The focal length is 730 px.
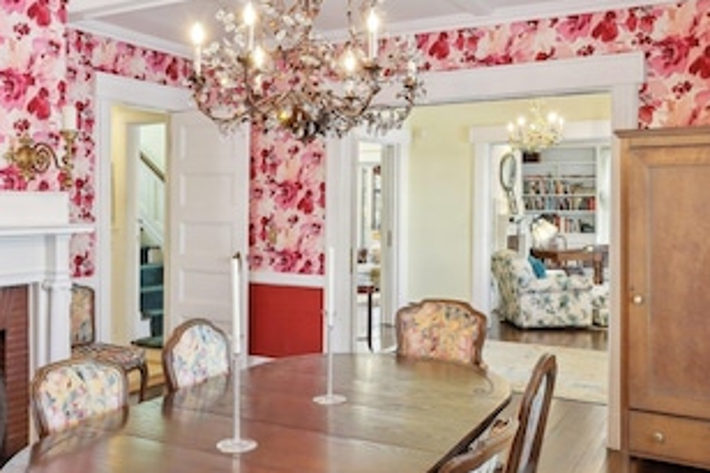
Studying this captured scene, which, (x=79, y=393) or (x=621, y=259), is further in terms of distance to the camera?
(x=621, y=259)

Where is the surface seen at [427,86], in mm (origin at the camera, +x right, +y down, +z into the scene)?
(476, -991, 4737)

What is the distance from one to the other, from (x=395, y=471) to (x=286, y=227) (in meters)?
3.53

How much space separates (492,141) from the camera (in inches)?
321

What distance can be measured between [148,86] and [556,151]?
6.79 metres

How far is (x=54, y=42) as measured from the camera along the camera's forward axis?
396 centimetres

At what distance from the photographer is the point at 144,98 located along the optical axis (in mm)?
5009

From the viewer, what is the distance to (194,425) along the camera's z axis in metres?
2.30

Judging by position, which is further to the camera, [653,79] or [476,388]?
[653,79]

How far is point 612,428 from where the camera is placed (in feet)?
13.9

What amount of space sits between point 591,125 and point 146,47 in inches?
203

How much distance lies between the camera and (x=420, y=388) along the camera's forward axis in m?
2.77

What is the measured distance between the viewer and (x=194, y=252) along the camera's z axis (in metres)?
5.36

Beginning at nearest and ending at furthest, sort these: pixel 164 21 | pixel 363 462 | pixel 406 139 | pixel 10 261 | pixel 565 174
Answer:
1. pixel 363 462
2. pixel 10 261
3. pixel 164 21
4. pixel 406 139
5. pixel 565 174

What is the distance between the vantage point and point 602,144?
9.47 m

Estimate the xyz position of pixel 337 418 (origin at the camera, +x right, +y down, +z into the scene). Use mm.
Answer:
(-57, 583, 2390)

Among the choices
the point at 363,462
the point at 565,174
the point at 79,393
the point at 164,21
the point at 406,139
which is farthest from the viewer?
the point at 565,174

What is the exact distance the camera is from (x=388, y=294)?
25.6 feet

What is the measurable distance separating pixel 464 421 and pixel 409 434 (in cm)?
24

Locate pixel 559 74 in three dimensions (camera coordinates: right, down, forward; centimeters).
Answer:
(121, -97, 430)

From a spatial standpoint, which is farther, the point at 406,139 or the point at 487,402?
the point at 406,139

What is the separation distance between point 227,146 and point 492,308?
4.28 m

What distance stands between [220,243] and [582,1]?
9.53 feet
